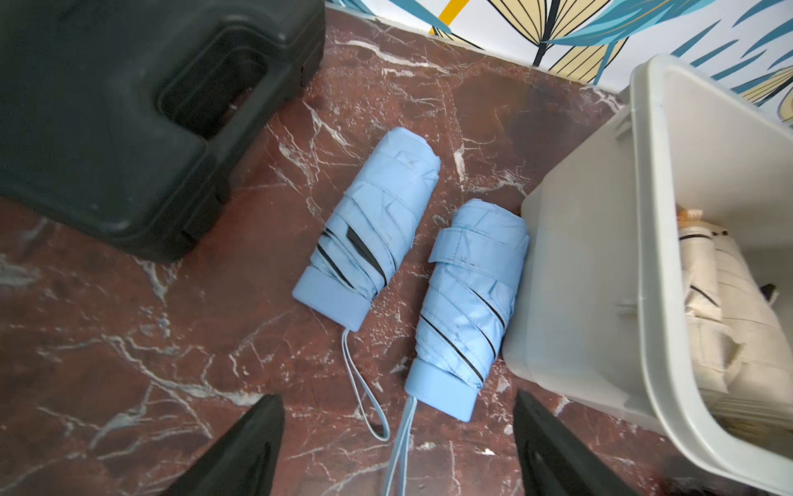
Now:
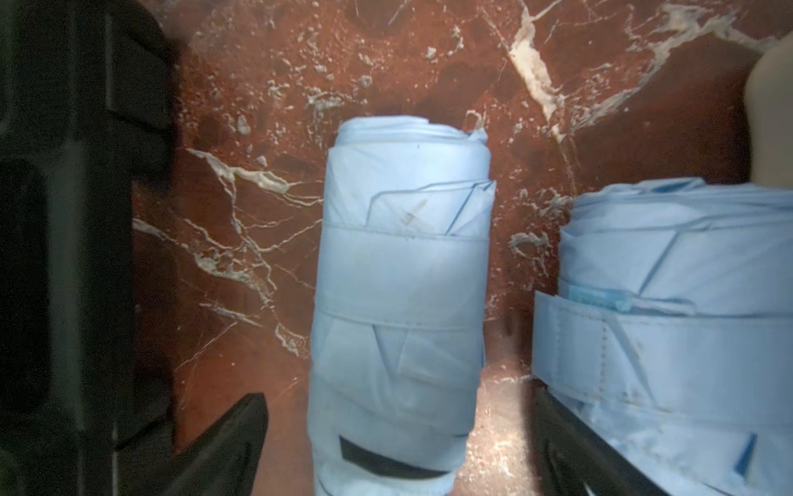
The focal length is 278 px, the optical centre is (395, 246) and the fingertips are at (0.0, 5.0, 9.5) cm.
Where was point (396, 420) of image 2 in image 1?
[378, 232]
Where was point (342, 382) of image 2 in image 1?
[362, 204]
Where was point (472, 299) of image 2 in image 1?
[420, 206]
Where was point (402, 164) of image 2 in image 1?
[415, 146]
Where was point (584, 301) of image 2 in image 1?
[456, 227]
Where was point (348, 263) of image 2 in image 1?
[382, 165]
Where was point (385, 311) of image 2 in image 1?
[390, 187]
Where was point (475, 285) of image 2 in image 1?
[422, 203]
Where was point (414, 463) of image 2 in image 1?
[374, 254]
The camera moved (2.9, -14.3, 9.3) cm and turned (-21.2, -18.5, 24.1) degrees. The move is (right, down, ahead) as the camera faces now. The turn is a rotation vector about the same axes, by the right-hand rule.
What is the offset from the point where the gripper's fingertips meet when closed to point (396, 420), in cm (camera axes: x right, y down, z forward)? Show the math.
Match in image 1: (378, 232)
Lens distortion: small
With the camera's turn undone = (378, 232) rotated by (21.2, 18.5, -24.1) degrees = (442, 111)
Parallax in y = 111 - 420 = -309 px
Pixels from centre = 111 - 246 = -135 px
Depth = (focal length * move down - pixels from centre * move ahead) / parallax = (278 * (-14.3) - (-135) * 9.3) / (-309) = (-3975.4 - (-1255.5)) / (-309) = -2719.9 / (-309) = 8.8 cm
Right of the camera ≈ 0.0 cm
Down from the camera ≈ 5.1 cm
From the fingertips = (right, down, depth) - fingertips = (0.0, 5.1, 8.8) - (0.0, 5.0, 9.5) = (0.0, 0.1, -0.7) cm
Between the fingers? yes
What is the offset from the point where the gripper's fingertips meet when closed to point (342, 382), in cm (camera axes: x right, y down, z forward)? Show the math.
Match in image 1: (362, 204)
Lens distortion: small
With the camera's turn undone = (362, 204) rotated by (21.2, 18.5, -24.1) degrees = (412, 89)
Parallax in y = 89 - 382 = -293 px
Pixels from centre = 89 - 246 = -157 px
Depth = (focal length * move down - pixels from centre * move ahead) / parallax = (278 * (-14.3) - (-157) * 9.3) / (-293) = (-3975.4 - (-1460.1)) / (-293) = -2515.3 / (-293) = 8.6 cm
Right of the camera ≈ -1.6 cm
Down from the camera ≈ 3.9 cm
From the fingertips = (right, down, depth) - fingertips = (-1.6, 3.9, 8.6) - (0.0, 5.0, 9.5) = (-1.6, -1.1, -0.9) cm
Between the fingers? maybe
